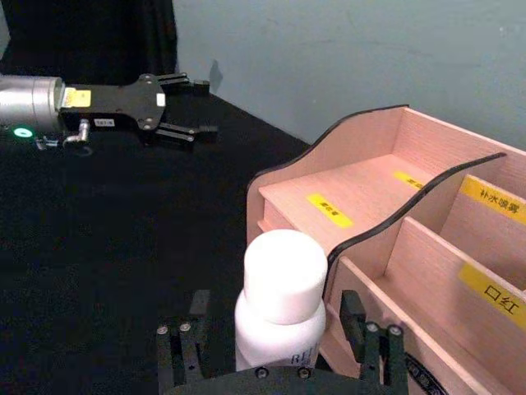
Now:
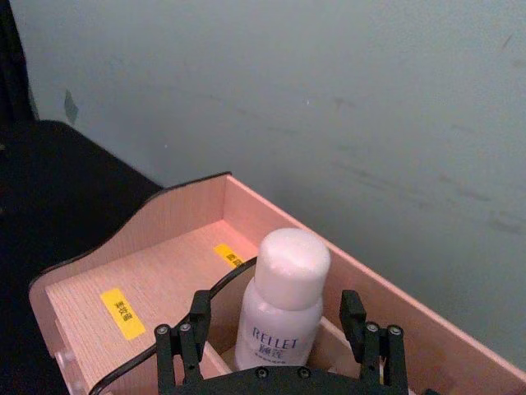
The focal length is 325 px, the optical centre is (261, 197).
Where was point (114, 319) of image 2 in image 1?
[324, 213]
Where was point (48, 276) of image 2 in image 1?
[260, 179]
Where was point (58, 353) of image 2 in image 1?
hidden
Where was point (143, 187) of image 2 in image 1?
[290, 140]
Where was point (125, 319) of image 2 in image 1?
[333, 214]
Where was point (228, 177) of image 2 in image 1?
[406, 109]
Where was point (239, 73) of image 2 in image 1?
[414, 12]
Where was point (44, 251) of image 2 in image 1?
[219, 183]
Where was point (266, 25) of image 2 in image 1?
out of view
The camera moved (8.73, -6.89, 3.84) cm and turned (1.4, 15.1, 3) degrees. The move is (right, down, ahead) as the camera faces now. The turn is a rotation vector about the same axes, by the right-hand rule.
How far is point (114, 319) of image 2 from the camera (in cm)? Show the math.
Same point in image 1: (324, 213)
Lens distortion: small
Corrected for the turn = (324, 213) rotated by (-1.4, -15.1, -3) degrees = (239, 220)
Shift in x = 239 - 114 = 125 px
Pixels from centre = 239 - 261 = -22 px
Depth = (focal length * move right - pixels from centre * move ahead) / shift = (325 * 8.73 - (-22) * 3.84) / 125 = (2837.25 - (-84.48)) / 125 = 2921.73 / 125 = 23.4 cm
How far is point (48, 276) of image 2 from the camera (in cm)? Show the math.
Same point in image 1: (260, 179)
Lens distortion: small
Corrected for the turn = (260, 179) rotated by (-1.4, -15.1, -3) degrees = (172, 189)
Shift in x = 172 - 48 = 124 px
Pixels from centre = 172 - 261 = -89 px
Depth = (focal length * move right - pixels from centre * move ahead) / shift = (325 * 8.73 - (-89) * 3.84) / 124 = (2837.25 - (-341.76)) / 124 = 3179.01 / 124 = 25.6 cm
